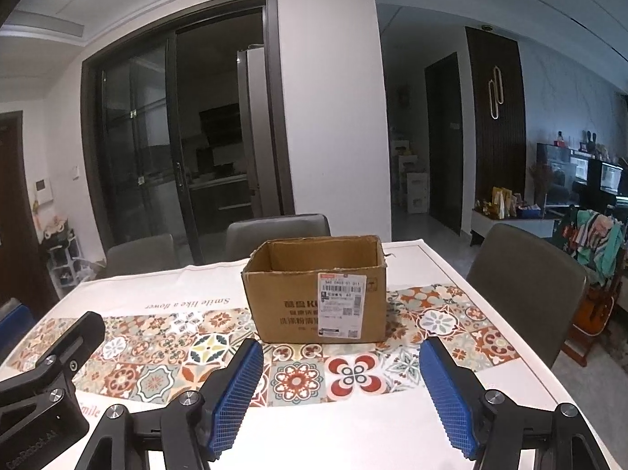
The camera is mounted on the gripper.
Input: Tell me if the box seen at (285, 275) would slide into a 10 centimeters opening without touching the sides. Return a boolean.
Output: false
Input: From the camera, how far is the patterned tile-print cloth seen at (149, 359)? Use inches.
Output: 17.4 inches
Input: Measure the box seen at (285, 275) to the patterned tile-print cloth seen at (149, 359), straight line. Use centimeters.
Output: 34.6 centimeters
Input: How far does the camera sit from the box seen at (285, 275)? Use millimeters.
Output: 417 millimeters
